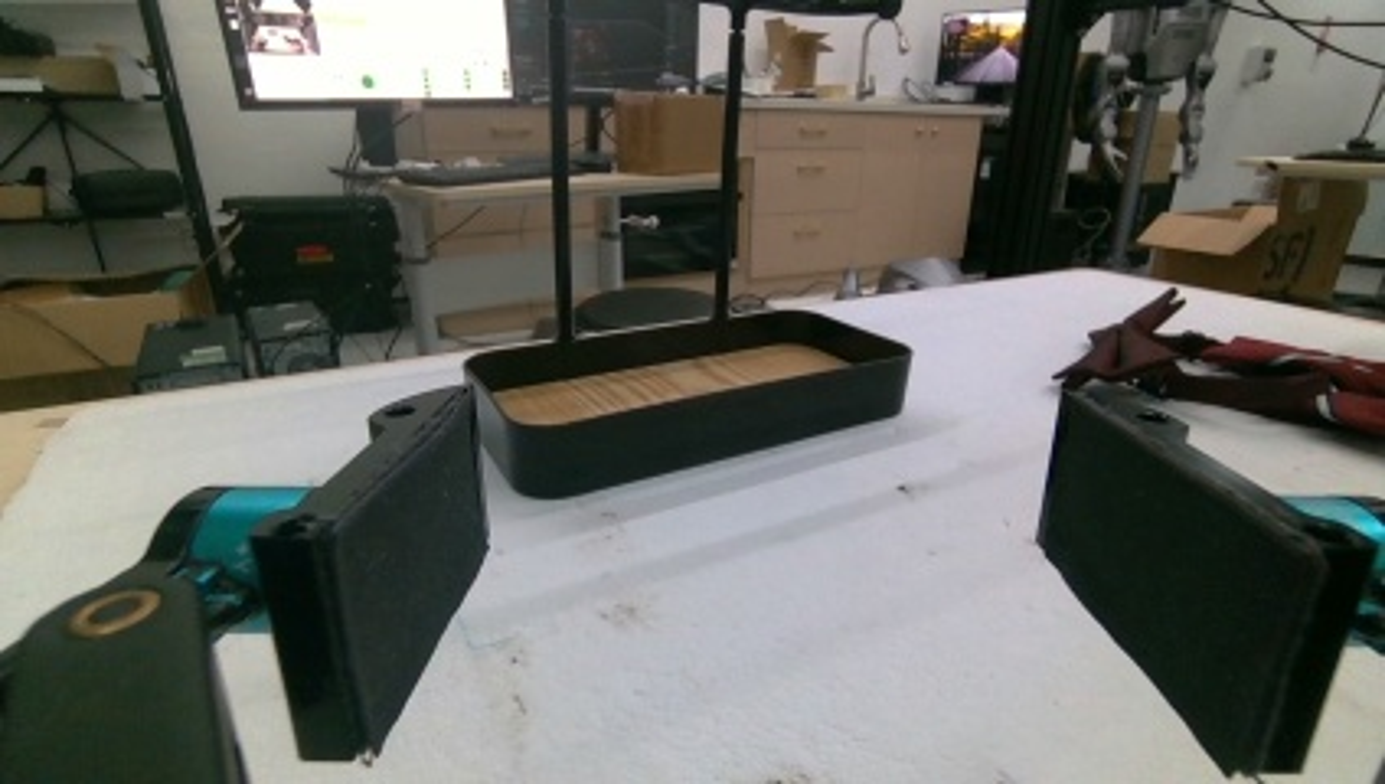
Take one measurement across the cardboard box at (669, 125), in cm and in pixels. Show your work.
Physical size ≈ 16.5 cm
Endpoints: (669, 96), (669, 171)
Size in the image = 171 − 96 = 75 px
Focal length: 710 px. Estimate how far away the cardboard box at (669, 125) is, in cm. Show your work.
Depth = focal length × physical size / size in the image = 710 × 16.5 / 75 = 156.2 cm
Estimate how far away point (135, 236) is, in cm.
242.5
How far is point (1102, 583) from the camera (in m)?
0.084
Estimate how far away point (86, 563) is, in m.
0.227
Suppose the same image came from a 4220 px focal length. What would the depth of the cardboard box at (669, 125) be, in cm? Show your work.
Depth = focal length × physical size / size in the image = 4220 × 16.5 / 75 = 928.4 cm
